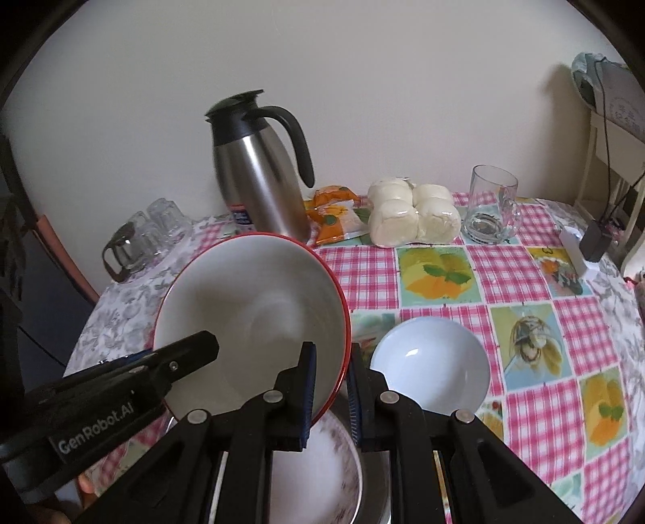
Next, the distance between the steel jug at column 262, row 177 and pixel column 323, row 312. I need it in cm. 26.0 centimetres
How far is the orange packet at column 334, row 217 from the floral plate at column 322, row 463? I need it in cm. 34.2 centimetres
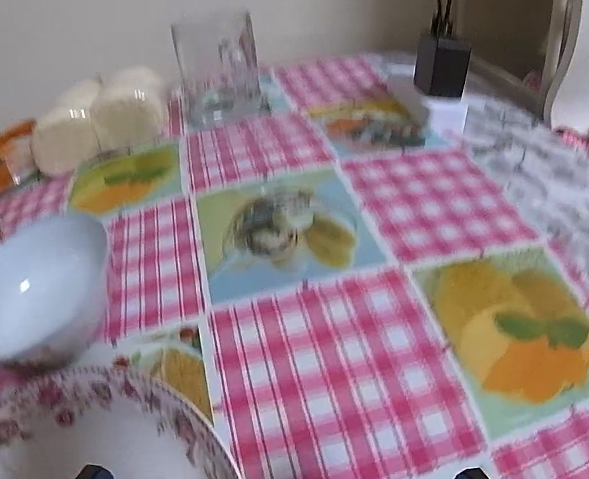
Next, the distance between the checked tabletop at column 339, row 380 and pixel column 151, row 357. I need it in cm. 10.6 centimetres
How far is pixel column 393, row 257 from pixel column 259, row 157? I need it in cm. 15.5 centimetres
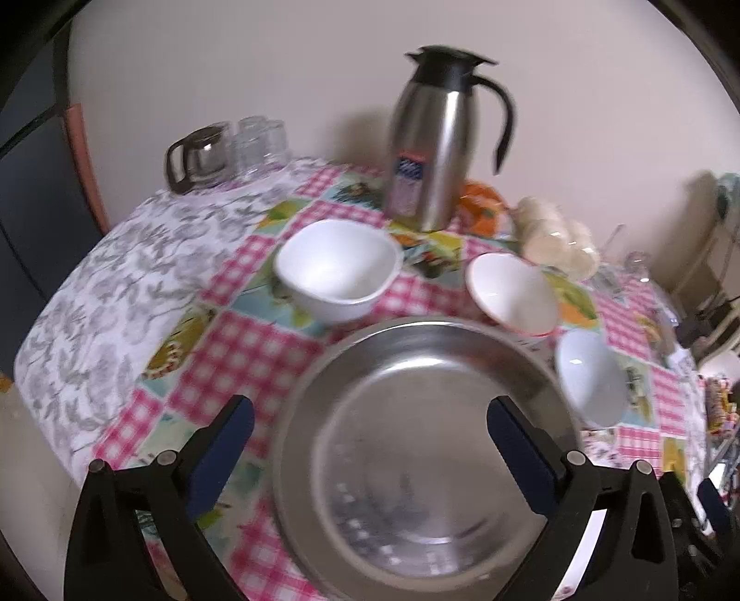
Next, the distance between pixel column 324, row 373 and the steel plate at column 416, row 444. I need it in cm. 8.6 centimetres
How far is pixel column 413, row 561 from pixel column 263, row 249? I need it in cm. 36.5 centimetres
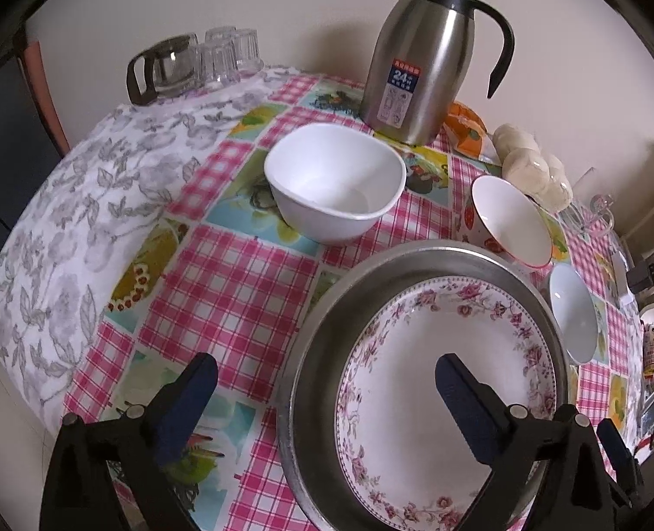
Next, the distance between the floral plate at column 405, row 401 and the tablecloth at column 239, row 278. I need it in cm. 15.8 centimetres
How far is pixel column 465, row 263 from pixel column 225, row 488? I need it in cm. 24.1 centimetres
